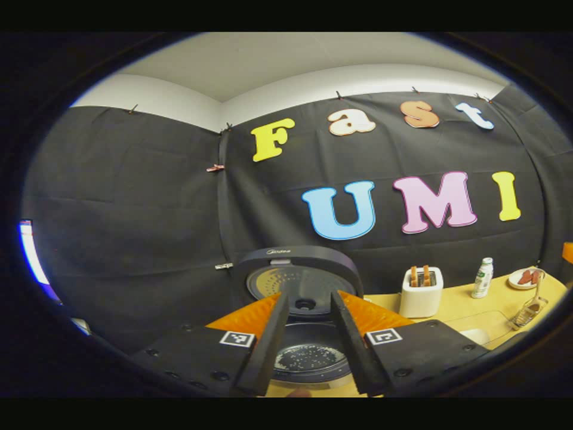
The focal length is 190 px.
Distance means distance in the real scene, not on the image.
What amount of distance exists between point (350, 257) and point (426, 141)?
70.9 cm

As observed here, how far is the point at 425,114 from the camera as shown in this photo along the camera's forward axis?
0.605 m

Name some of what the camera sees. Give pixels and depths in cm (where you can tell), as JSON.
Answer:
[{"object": "wooden table", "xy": [461, 307]}, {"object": "plate", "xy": [515, 281]}, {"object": "rice cooker", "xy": [305, 310], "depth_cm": 36.6}, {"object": "wire chopstick holder", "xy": [529, 310]}, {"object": "white toaster", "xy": [421, 291], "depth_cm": 38.7}, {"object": "small bottle", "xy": [483, 278]}]

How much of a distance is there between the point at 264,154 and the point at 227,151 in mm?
318

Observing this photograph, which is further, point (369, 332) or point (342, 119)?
point (342, 119)

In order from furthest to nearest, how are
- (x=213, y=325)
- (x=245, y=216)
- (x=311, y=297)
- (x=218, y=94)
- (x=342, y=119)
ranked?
(x=218, y=94) → (x=245, y=216) → (x=342, y=119) → (x=311, y=297) → (x=213, y=325)

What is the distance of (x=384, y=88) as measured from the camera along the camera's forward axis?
0.763 meters

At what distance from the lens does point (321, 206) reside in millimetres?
869

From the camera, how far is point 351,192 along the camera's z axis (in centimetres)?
80.4

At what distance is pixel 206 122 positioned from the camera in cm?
134.7

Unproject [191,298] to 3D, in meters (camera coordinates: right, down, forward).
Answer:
(-0.523, 0.501, 0.838)

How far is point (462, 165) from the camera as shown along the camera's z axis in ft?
1.758

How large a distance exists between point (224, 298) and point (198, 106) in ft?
5.540

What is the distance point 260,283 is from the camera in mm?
336

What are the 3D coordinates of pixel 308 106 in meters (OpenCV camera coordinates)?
(0.105, -0.691, 0.903)

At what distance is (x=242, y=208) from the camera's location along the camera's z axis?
107.1cm

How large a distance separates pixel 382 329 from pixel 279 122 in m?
1.145

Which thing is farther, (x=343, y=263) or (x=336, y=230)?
(x=336, y=230)
